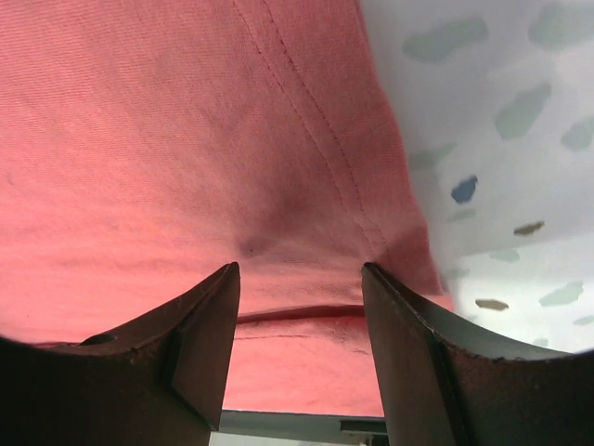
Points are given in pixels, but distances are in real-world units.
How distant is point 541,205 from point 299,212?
0.244 feet

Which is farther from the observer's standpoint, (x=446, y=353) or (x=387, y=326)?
(x=387, y=326)

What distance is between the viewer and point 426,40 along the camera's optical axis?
7.6 centimetres

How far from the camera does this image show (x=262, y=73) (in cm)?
8.8

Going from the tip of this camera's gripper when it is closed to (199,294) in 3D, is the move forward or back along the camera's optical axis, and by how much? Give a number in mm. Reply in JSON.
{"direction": "back", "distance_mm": 42}

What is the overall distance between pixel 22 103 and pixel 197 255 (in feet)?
0.263

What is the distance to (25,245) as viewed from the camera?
0.178 m

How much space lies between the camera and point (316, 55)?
0.082 metres

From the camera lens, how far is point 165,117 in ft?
0.339

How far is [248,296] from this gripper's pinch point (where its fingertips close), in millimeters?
45

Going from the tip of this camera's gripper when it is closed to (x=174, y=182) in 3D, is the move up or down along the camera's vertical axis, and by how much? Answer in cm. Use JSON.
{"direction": "up", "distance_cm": 3.4}

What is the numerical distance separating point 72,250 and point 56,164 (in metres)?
0.063

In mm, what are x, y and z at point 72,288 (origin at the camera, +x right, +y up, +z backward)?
(-136, -35, -212)

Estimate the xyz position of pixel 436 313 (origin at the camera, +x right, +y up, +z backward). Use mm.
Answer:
(34, -21, -92)

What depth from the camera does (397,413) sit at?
0.098 metres

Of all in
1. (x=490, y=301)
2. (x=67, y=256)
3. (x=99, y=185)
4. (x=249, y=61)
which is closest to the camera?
(x=249, y=61)

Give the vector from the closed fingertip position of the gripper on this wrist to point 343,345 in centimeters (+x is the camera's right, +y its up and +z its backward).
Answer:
(2.3, -4.6, -5.1)

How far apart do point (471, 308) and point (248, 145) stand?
0.119 m

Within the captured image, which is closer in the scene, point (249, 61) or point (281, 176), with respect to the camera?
point (249, 61)

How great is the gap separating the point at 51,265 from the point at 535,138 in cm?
22.2

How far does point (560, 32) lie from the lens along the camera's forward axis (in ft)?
0.233

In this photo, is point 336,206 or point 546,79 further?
point 336,206

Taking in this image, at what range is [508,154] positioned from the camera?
95mm

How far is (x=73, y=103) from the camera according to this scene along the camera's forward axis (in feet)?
0.344

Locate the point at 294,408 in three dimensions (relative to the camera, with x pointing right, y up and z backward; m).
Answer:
(-0.009, -0.171, -0.346)

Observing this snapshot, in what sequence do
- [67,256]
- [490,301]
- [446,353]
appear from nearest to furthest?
[446,353] < [490,301] < [67,256]

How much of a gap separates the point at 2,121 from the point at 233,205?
0.077 m
